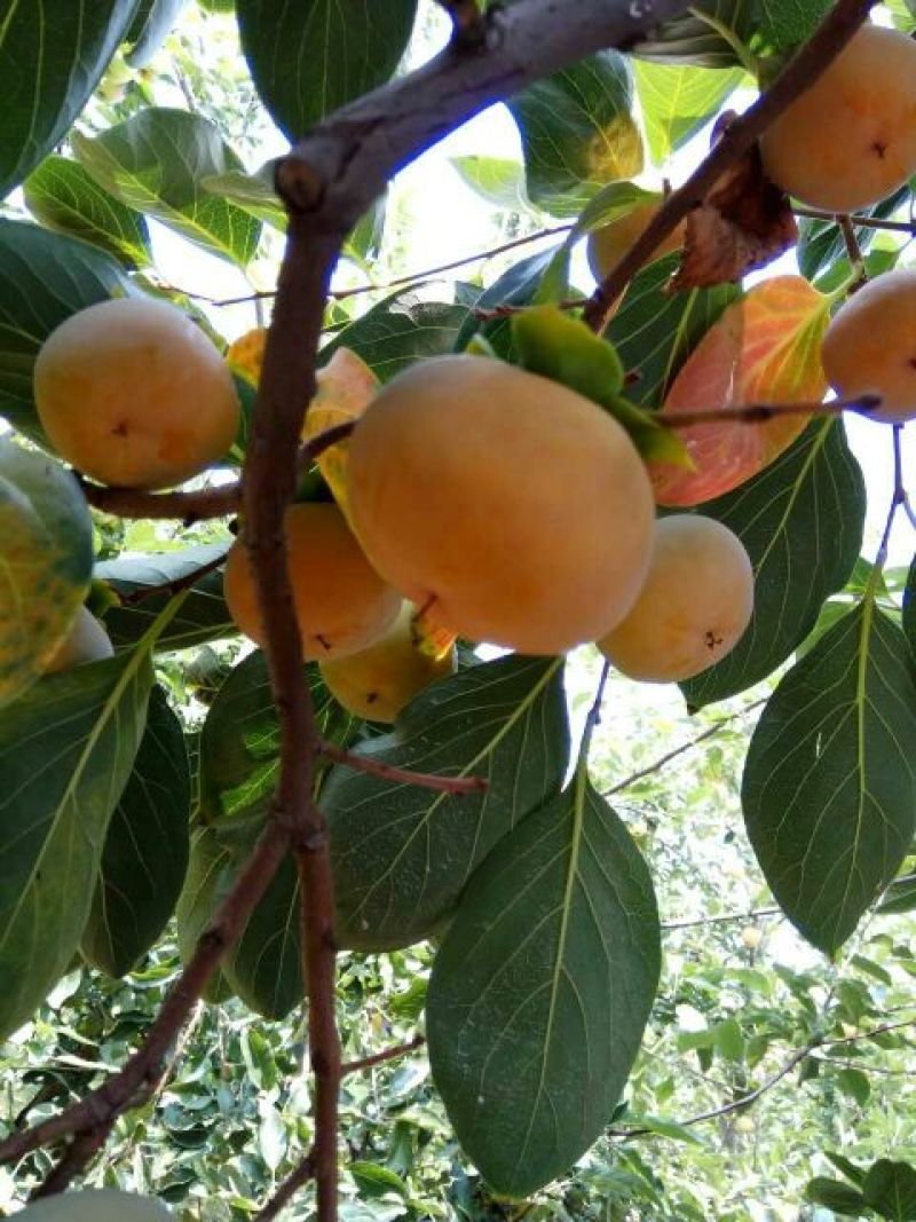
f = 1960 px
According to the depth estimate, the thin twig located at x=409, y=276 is 76.3 centimeters from the camera.
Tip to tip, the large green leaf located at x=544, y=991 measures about 13.7 centimeters.
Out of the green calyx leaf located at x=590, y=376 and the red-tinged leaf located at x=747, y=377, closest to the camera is the green calyx leaf.
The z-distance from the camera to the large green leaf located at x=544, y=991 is 63.6 centimeters.
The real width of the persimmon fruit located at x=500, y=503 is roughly 6.8 centimeters.
